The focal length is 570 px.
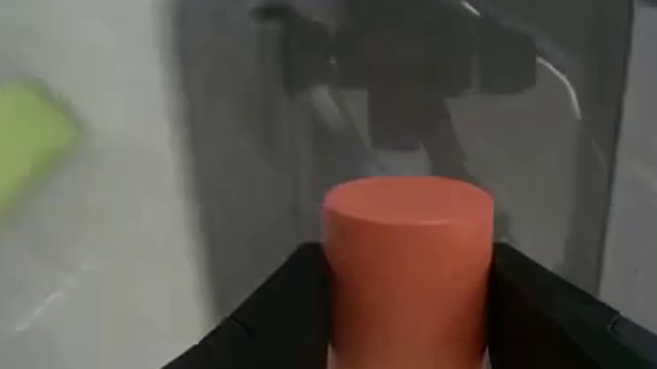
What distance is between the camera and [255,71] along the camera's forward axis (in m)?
0.204

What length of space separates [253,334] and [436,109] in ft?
0.479

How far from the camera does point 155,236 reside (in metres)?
0.231

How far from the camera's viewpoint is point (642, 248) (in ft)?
0.694

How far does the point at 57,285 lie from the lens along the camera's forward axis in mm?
244

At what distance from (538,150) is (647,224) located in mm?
52

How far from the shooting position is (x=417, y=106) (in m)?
0.202

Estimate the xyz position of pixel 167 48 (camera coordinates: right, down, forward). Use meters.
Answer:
(-0.056, -0.048, 0.204)

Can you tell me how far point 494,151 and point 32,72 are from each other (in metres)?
0.170

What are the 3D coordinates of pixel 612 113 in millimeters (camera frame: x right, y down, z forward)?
(100, -25, 195)

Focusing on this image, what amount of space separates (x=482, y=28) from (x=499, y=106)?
0.028 m

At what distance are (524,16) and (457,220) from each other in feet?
0.413

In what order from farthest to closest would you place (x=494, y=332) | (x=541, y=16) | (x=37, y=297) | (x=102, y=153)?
(x=37, y=297)
(x=102, y=153)
(x=541, y=16)
(x=494, y=332)

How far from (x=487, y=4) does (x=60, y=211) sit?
17.9 centimetres

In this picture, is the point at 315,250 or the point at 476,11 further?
the point at 476,11

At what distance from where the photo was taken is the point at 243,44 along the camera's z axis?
20.2 centimetres

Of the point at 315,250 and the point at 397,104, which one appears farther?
the point at 397,104

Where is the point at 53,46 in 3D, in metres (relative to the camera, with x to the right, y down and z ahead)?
(-0.097, -0.049, 0.208)

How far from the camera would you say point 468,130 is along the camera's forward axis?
20.3 cm

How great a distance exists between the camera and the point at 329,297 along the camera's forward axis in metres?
0.093

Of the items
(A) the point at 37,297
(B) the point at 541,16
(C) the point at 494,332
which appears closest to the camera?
(C) the point at 494,332

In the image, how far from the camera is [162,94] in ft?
0.691

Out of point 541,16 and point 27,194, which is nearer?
point 541,16
